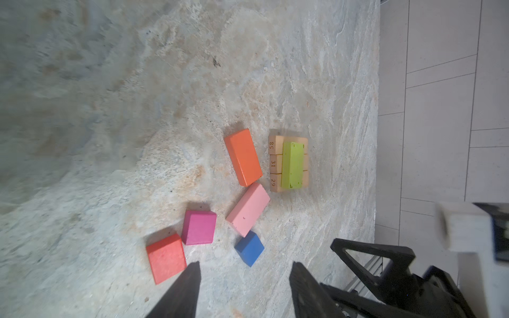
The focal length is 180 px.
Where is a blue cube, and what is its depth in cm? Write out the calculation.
Pixel: (250, 247)
Edges: (241, 239), (258, 256)
Apparent size = sqrt((258 - 241)^2 + (256 - 239)^2) = 24 px
Actual size ≈ 3.2 cm
Depth = focal length * actual size / apparent size = 180 * 3.2 / 24 = 24.0 cm
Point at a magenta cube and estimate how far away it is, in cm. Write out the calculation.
Pixel: (198, 229)
Edges: (183, 225), (214, 230)
Apparent size = sqrt((214 - 183)^2 + (230 - 225)^2) = 31 px
Actual size ≈ 3.2 cm
Depth = focal length * actual size / apparent size = 180 * 3.2 / 31 = 18.6 cm
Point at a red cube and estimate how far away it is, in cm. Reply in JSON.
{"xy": [167, 257], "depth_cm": 16.4}
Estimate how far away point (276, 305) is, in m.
0.287
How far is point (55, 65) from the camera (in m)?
0.126
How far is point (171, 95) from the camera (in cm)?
17.2
